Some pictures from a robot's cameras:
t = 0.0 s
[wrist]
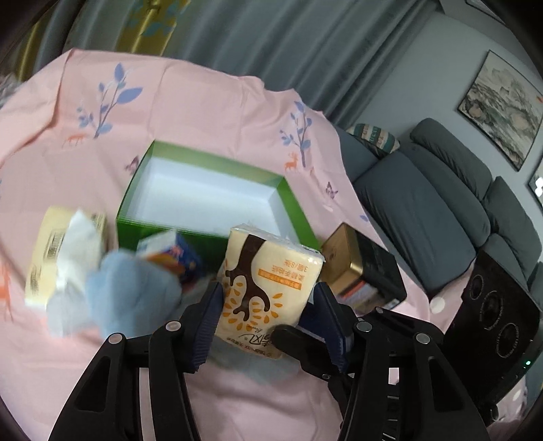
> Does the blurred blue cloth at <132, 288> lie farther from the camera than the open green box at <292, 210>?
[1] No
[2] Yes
[1]
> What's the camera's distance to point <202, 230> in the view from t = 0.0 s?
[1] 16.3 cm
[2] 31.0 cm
[2]
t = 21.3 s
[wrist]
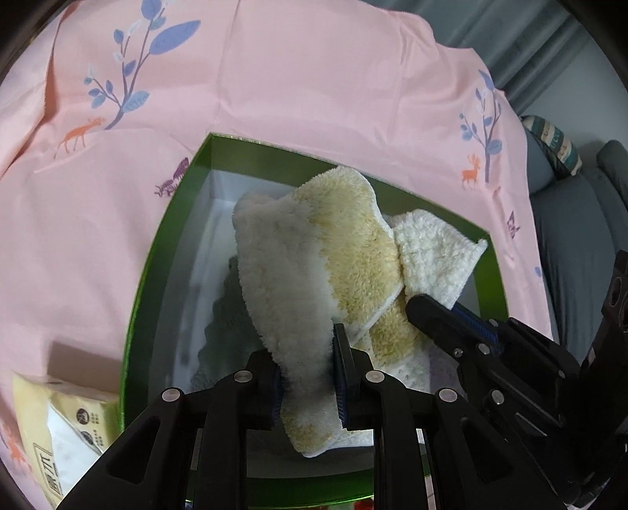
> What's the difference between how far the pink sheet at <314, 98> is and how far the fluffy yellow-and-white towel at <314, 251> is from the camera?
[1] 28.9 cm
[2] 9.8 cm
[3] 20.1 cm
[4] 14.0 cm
[4]
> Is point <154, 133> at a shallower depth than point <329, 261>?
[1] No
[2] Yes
[1]
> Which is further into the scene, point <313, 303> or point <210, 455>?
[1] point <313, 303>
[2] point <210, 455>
[1]
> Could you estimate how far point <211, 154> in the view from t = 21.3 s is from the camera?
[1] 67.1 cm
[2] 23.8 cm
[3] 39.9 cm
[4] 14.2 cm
[4]
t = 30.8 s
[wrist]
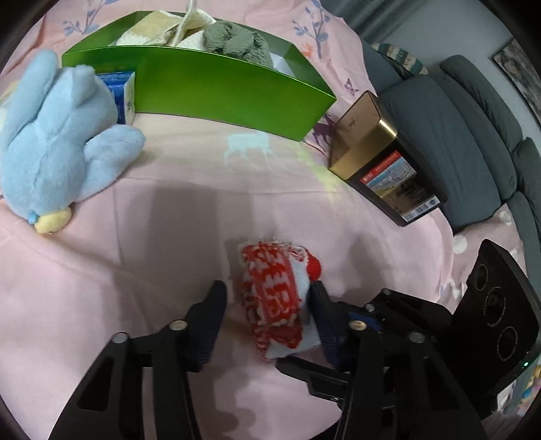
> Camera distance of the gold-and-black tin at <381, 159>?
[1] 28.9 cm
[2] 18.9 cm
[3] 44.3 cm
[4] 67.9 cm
[2]
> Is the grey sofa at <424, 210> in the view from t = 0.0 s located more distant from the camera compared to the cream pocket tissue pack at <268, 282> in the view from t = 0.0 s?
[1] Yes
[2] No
[1]
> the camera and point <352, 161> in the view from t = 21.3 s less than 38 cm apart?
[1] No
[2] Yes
[2]
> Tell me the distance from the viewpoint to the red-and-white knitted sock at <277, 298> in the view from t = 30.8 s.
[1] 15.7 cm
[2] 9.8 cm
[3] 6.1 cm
[2]
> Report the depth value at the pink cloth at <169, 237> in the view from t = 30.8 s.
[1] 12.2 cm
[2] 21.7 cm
[1]
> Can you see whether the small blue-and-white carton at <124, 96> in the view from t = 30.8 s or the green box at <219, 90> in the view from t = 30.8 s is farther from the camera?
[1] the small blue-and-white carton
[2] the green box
[2]
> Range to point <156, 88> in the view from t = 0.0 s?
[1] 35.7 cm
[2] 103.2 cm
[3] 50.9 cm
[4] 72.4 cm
[1]
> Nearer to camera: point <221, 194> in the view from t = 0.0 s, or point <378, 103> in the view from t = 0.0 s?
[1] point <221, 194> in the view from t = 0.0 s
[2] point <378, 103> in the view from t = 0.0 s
[1]
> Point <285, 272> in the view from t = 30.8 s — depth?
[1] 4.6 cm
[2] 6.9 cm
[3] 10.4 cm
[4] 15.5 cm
[3]
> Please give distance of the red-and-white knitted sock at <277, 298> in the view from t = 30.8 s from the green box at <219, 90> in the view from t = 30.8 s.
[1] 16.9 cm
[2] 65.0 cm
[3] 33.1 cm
[1]
